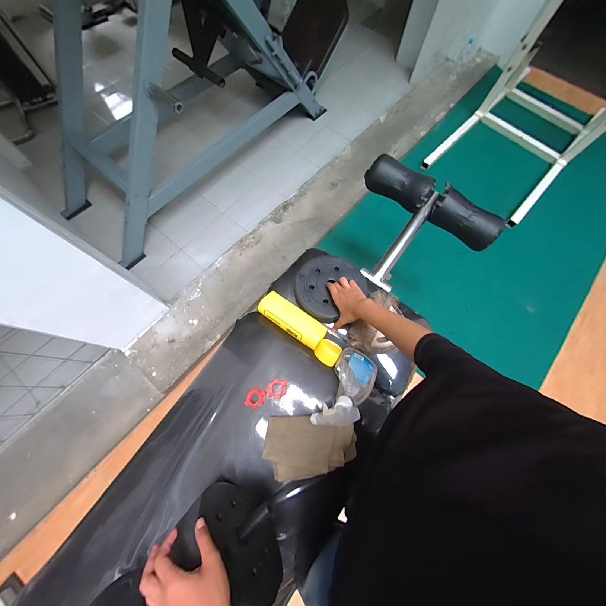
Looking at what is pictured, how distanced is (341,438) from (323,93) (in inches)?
98.56

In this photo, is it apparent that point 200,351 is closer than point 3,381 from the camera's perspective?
Yes

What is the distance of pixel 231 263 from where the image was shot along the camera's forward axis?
1.361 m

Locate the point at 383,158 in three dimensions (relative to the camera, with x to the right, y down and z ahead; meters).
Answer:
(0.294, -0.525, 0.928)

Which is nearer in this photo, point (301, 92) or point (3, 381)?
point (3, 381)

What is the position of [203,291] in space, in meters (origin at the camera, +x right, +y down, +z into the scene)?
(-0.510, -0.058, 1.311)

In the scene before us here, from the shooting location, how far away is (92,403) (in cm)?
114.4

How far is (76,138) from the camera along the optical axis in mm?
1359

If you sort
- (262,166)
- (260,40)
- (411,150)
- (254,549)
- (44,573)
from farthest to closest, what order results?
(262,166) → (411,150) → (260,40) → (44,573) → (254,549)

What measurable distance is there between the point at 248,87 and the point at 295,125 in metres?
0.505

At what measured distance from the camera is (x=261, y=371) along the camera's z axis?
2.210ft

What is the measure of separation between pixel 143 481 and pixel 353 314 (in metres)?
0.599

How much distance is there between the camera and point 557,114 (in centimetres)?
177.1

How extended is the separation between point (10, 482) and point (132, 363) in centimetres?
61.8

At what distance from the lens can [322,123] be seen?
210.5 centimetres

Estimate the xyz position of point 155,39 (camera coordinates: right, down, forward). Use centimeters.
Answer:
(-58.5, -104.7, 101.4)

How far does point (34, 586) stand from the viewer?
0.530 m

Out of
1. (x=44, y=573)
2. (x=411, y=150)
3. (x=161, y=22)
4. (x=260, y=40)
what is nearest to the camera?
(x=44, y=573)

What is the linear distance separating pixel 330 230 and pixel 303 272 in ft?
2.894

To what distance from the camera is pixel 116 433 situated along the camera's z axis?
1140mm

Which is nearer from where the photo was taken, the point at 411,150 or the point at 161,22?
the point at 161,22

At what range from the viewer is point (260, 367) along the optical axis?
676 millimetres

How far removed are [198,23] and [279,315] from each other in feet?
5.601
